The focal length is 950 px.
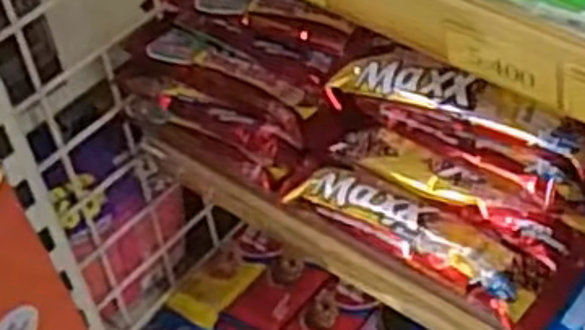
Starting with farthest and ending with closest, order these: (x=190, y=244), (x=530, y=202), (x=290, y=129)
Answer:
(x=190, y=244)
(x=290, y=129)
(x=530, y=202)

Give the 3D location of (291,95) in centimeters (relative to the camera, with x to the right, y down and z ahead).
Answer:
(0.0, -4.3, 58.2)

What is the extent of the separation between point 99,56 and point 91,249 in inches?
5.64

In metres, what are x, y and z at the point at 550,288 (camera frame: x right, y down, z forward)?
(0.133, 0.064, 0.484)

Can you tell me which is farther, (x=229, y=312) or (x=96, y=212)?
(x=229, y=312)

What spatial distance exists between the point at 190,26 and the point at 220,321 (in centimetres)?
25.4

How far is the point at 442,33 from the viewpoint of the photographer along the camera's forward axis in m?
0.380

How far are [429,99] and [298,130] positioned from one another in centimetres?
9.6

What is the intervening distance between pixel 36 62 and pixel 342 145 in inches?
7.44

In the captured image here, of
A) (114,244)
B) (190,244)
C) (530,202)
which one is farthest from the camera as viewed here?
(190,244)

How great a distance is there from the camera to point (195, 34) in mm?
620

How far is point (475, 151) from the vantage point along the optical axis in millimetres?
513

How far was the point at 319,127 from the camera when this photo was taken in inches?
22.78

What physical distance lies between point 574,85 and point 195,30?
0.323 meters

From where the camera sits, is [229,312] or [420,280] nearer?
[420,280]

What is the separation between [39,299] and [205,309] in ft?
0.847

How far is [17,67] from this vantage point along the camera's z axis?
57.6 centimetres

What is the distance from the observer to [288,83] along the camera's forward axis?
58.7 cm

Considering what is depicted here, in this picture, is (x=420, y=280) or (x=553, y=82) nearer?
(x=553, y=82)

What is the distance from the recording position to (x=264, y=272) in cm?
78.3

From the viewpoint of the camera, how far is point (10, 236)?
0.476 meters

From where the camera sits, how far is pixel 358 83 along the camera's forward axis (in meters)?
0.534

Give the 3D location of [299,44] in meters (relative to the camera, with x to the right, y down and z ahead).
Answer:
(0.005, -0.074, 0.586)
